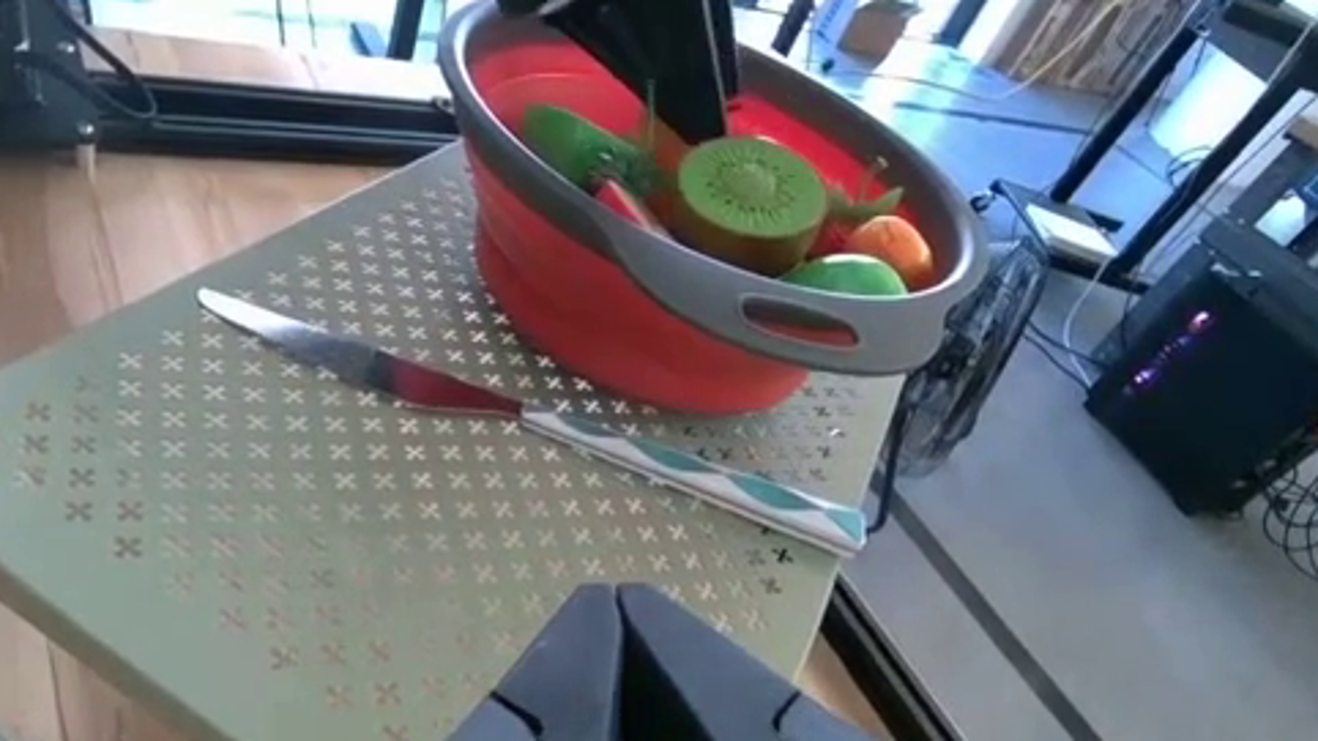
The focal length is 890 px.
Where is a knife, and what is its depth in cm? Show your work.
Position in the image: (808, 518)
Endpoints: (215, 316), (862, 536)
Span in pixels = sqrt((862 - 215)^2 + (536 - 316)^2) = 683 px
Real span: about 22.1 cm
Depth = focal length * real span / span in pixels = 890 * 22.1 / 683 = 28.8 cm
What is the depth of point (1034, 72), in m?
4.802
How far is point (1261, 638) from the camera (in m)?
2.145
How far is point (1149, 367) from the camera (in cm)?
252.2
